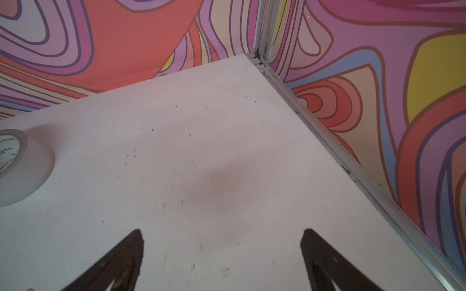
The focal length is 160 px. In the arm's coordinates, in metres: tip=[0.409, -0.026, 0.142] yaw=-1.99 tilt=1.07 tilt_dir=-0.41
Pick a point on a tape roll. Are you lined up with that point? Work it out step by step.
Tape roll: pixel (34, 161)
Spot straight below the gripper: (226, 253)
Offset right in the image ≈ -0.284 m
Offset up in the image ≈ 0.104 m
Image right, in the arm's axes = (cos(yaw), sin(yaw)) = (cos(-1.99), sin(-1.99)) = (-0.407, -0.913)
Image up, in the arm's axes = (-sin(yaw), cos(yaw)) = (0.913, -0.407)
Move = offset right · image right + offset up · image up = -0.284 · (-0.407, -0.913) + 0.104 · (0.913, -0.407) = (0.211, 0.217) m
Goal = tip + move = (0.409, -0.026) + (0.211, 0.217) = (0.620, 0.191) m
Distance to move = √(0.211² + 0.217²) = 0.303 m
Lined up (within 0.02 m)? 0.303 ≥ 0.02, so no
